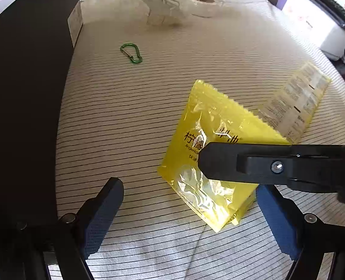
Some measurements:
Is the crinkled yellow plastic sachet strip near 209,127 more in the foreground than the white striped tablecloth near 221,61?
yep
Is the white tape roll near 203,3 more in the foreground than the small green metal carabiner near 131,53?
nope
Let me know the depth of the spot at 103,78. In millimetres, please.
Looks like 192 millimetres.
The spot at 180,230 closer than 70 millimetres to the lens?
nope
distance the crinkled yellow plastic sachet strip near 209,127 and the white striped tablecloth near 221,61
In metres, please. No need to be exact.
About 0.16 metres apart.
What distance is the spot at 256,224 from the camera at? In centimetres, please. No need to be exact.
The camera is 13 centimetres from the spot at 256,224.
